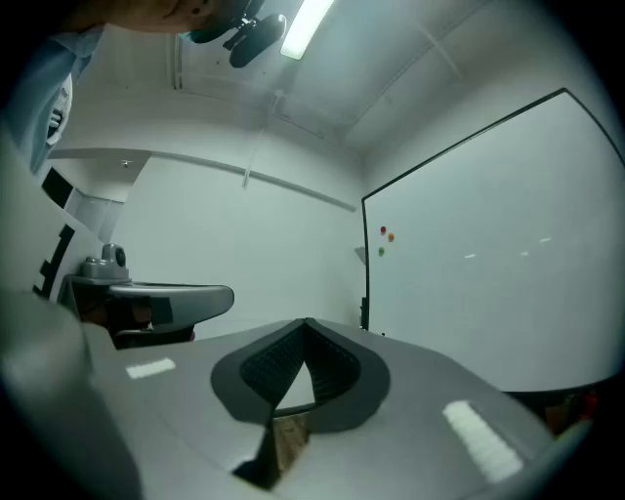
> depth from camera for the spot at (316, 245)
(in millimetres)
1351
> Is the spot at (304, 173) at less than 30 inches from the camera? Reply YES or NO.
NO.
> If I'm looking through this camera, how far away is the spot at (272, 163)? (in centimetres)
129.5
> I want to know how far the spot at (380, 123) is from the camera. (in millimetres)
1389
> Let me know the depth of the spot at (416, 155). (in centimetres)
116.2
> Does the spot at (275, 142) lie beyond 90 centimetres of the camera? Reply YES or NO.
YES.
